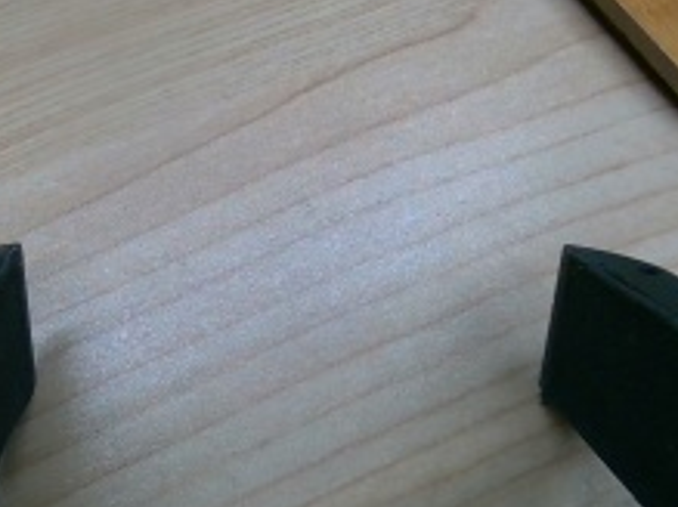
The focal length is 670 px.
Now find how far the surface at (75, 477) is from the surface at (568, 26). Answer in centimeters.
Looks like 12.9 centimetres.
Identify whichever of the surface at (617, 264) and the surface at (571, 236) lies farther from the camera.
Farther: the surface at (571, 236)
What is the distance between the camera and the surface at (88, 347), in centimeters?
Its depth is about 10.1 centimetres.
Need depth of the surface at (388, 440) from the camera. Answer in centimeters.
About 10.2 centimetres.
